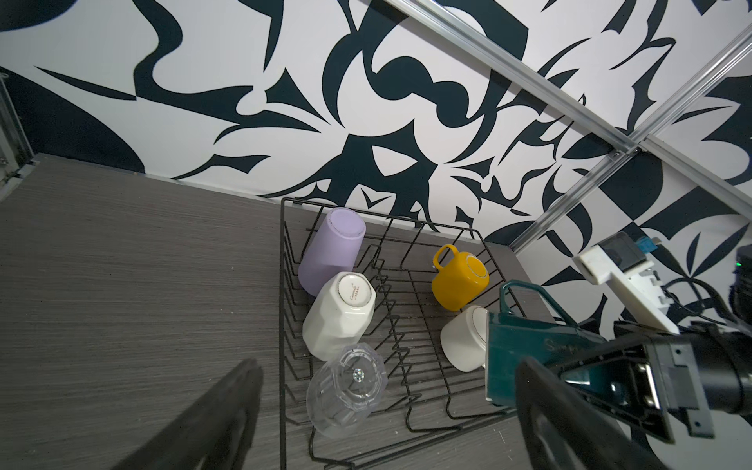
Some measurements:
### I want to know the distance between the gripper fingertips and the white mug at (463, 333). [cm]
39.9

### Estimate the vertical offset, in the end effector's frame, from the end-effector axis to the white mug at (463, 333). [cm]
down 26.9

